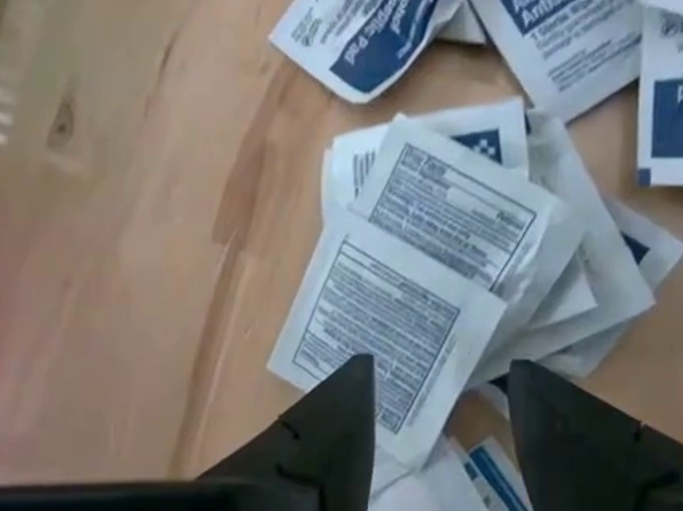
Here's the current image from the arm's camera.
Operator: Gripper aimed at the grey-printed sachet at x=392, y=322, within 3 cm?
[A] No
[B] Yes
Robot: B
